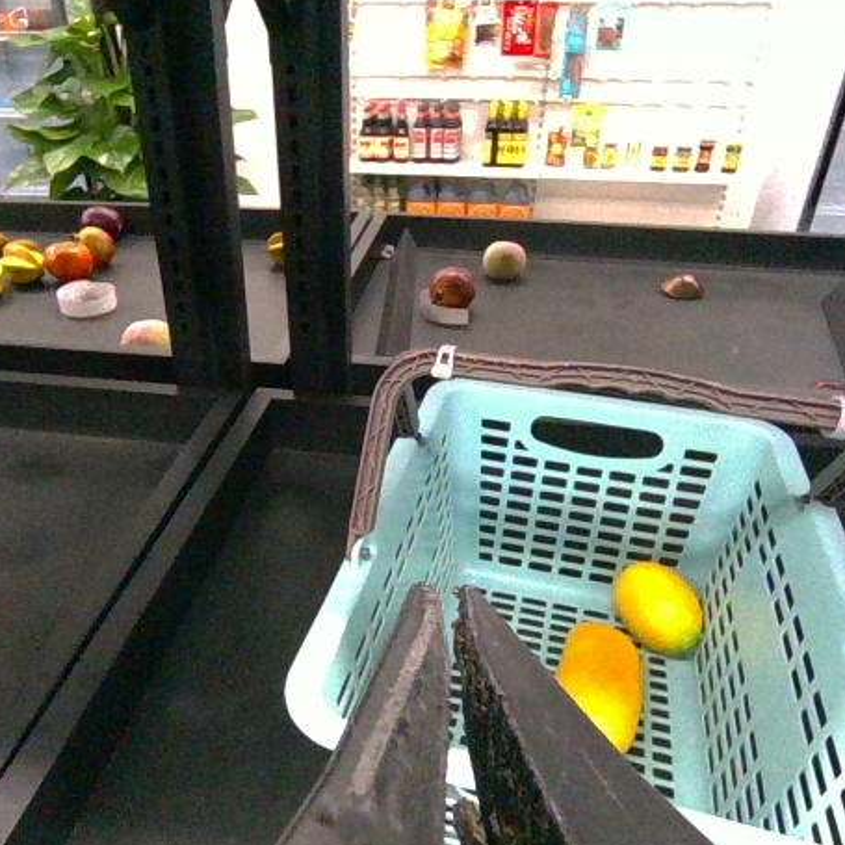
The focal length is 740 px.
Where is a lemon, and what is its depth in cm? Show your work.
Position in the image: (656, 602)
Endpoints: (622, 571), (694, 643)
Apparent size = √((694 - 622)² + (643 - 571)²) = 102 px
True size ≈ 7.9 cm
Depth = focal length × true size / apparent size = 740 × 7.9 / 102 = 57.3 cm
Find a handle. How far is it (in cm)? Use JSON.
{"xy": [821, 413], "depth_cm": 38.0}
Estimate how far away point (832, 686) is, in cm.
38.6
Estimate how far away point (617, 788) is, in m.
0.065
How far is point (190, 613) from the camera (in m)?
0.668
